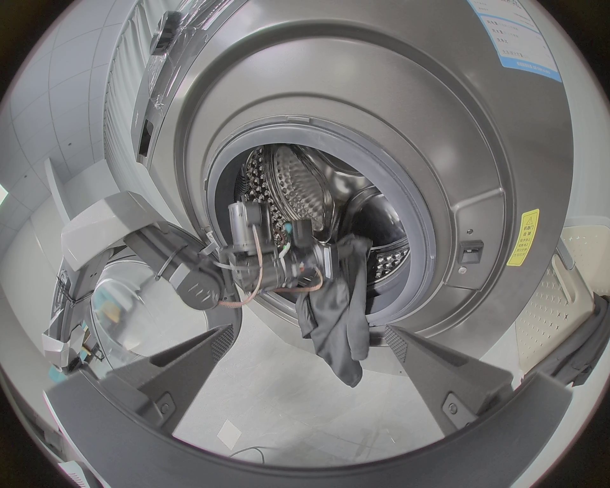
[INFO] depth reading for the spot at pixel 191,212 (m): 0.277
[INFO] the spot at pixel 388,181 vs the spot at pixel 199,190 nearer camera: spot at pixel 388,181
[INFO] measured depth of the spot at pixel 308,130 (m): 0.109
[INFO] the spot at pixel 254,138 z-depth (m): 0.129
[INFO] closer to camera (the spot at pixel 389,114 vs the spot at pixel 280,99): spot at pixel 389,114
